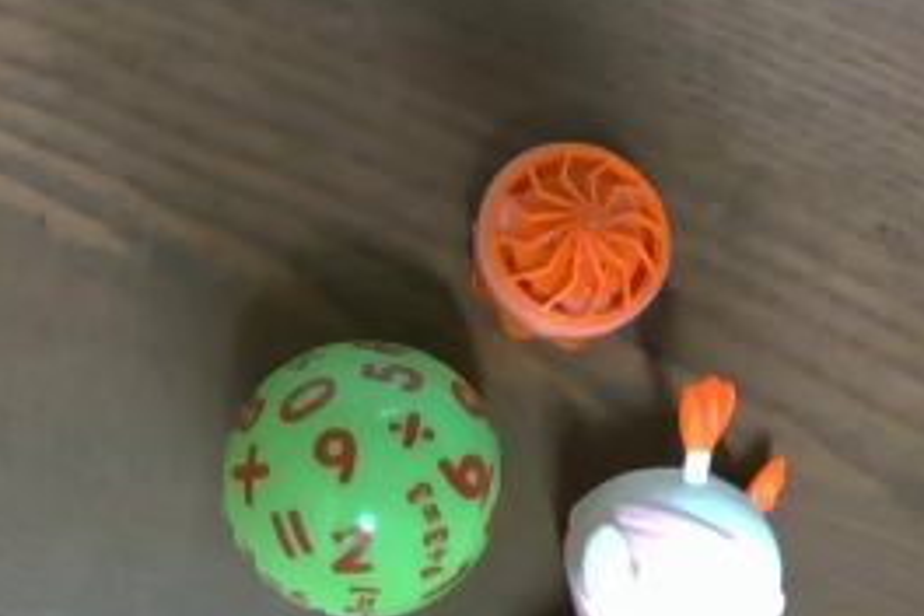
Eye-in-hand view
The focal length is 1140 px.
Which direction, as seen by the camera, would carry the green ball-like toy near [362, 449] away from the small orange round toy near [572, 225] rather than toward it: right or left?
left
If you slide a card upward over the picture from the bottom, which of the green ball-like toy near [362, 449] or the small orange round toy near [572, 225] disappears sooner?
the green ball-like toy
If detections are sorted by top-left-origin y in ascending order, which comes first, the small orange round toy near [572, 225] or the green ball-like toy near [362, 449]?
the small orange round toy
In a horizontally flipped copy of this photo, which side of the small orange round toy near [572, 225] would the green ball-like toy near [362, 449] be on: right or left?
right
